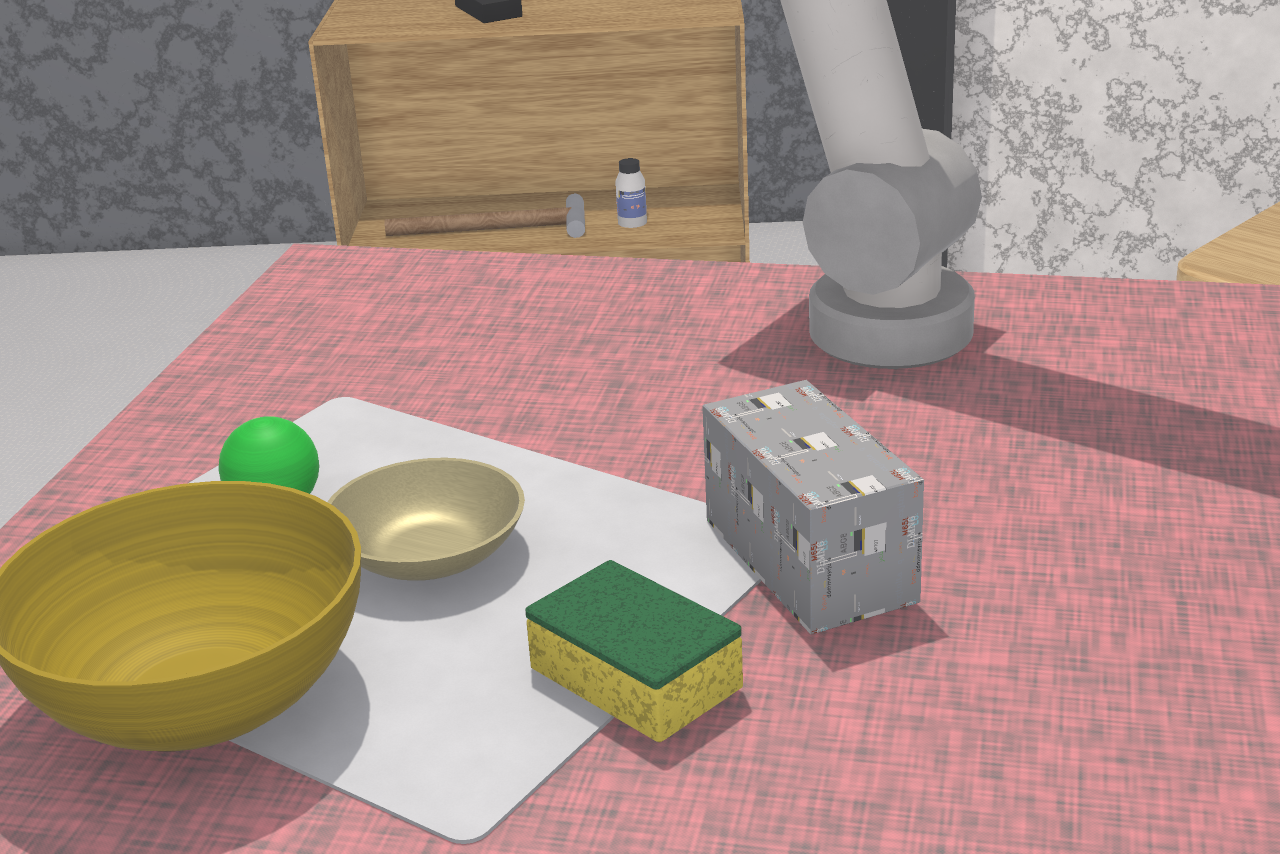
Along the camera's viewing axis, the bowl at (179, 612) is 0.906 metres out.
Seen from the camera, the ball at (270, 454) lies at a depth of 0.985 metres.
From the lens, the box at (813, 505) is about 0.853 metres away.
The distance of the box at (813, 505) from the ball at (270, 454) is about 0.321 metres.
The sponge at (635, 649) appears at a camera distance of 0.819 metres.
